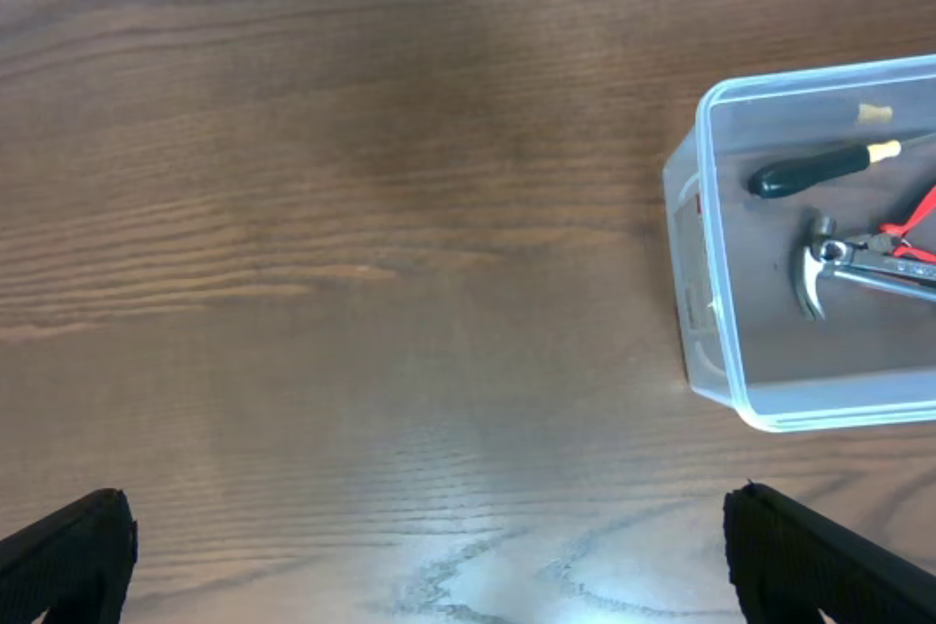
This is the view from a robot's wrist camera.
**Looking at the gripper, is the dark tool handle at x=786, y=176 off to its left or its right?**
right

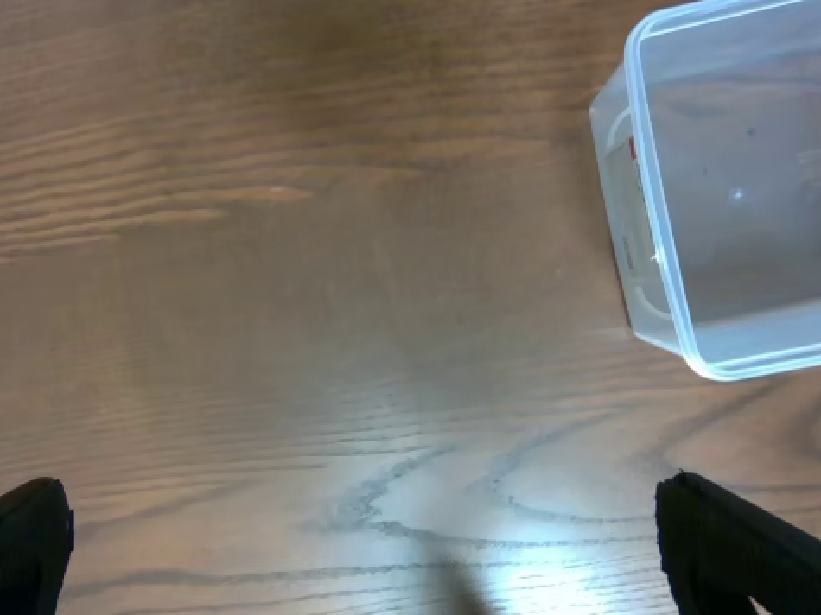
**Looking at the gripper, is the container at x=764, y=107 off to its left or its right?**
right

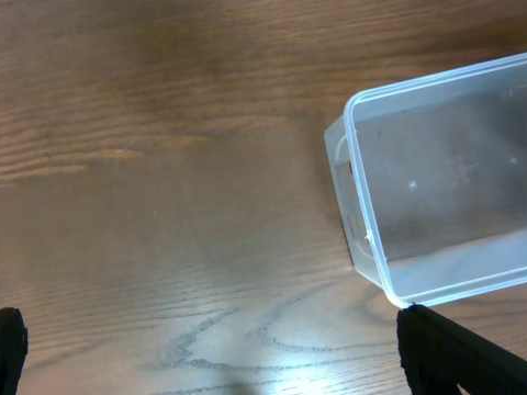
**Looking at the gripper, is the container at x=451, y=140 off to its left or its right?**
right

